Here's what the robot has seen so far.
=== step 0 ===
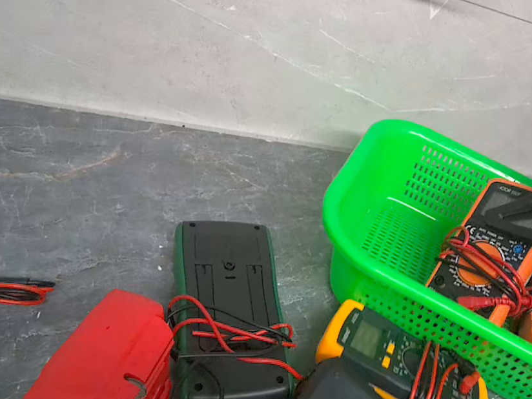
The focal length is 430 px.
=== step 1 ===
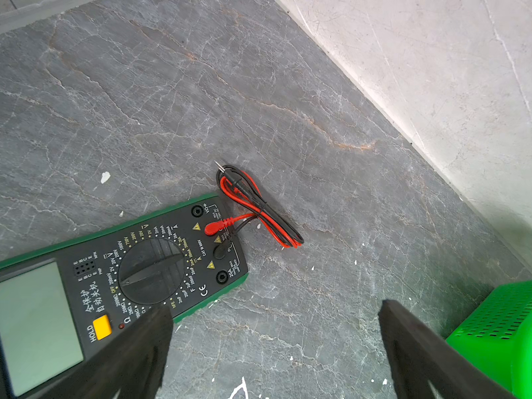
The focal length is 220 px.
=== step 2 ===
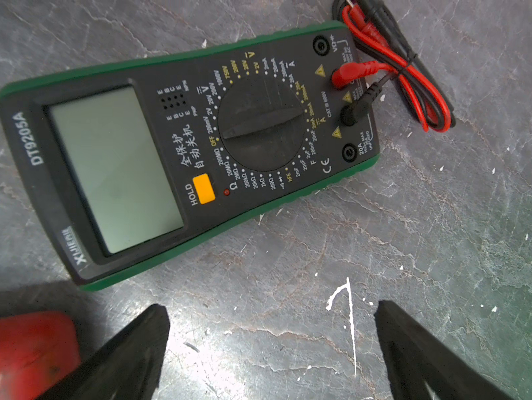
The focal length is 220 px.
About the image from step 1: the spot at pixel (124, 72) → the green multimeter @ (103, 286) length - 19 cm.
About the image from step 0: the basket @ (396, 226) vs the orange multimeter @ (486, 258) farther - The basket.
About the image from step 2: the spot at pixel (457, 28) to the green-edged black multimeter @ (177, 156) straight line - 23 cm.
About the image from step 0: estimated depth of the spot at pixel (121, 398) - 25 cm.
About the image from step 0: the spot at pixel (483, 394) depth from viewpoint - 33 cm.
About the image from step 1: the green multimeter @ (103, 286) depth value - 16 cm.
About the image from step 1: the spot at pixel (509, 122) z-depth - 28 cm.
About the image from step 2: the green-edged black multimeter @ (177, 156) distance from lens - 10 cm.
